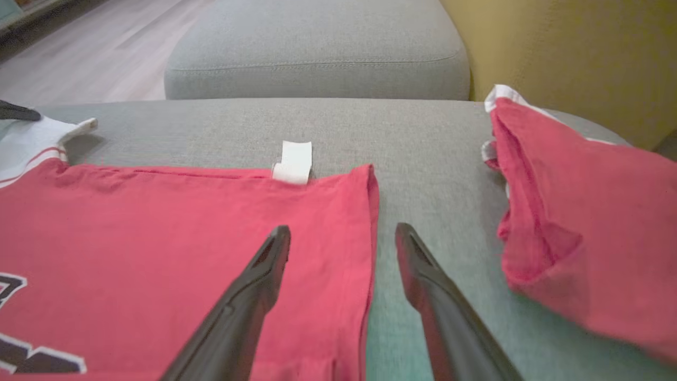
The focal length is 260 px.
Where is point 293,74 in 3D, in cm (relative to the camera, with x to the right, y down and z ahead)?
(-7.4, -22.3, 42.0)

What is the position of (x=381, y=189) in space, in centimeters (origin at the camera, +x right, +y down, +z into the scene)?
(3.1, -1.7, 19.4)

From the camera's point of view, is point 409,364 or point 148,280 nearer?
point 409,364

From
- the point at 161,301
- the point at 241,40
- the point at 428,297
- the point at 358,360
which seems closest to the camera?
the point at 428,297

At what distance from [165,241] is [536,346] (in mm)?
226

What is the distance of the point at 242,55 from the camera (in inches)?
16.69

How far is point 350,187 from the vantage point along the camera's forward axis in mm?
187

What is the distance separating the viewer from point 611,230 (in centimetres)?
13.0

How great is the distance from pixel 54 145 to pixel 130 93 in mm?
1120

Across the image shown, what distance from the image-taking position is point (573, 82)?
0.337 metres

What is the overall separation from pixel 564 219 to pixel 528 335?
0.064 meters

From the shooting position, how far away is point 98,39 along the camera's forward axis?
144.7cm

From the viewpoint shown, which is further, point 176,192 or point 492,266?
point 176,192

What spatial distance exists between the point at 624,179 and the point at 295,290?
0.684 feet

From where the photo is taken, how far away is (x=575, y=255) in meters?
0.109

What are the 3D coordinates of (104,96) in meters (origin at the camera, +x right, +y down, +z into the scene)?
(-0.979, -0.485, 1.047)

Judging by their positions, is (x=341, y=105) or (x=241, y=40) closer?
(x=341, y=105)

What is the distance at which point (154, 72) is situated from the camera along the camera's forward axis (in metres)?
1.133

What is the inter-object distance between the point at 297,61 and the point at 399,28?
0.600 feet

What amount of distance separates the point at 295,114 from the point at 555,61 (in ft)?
1.131

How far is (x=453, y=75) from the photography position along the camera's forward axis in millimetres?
428

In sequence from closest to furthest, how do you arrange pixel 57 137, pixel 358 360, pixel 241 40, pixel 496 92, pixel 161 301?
pixel 358 360 → pixel 161 301 → pixel 496 92 → pixel 57 137 → pixel 241 40

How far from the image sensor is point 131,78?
1121 millimetres
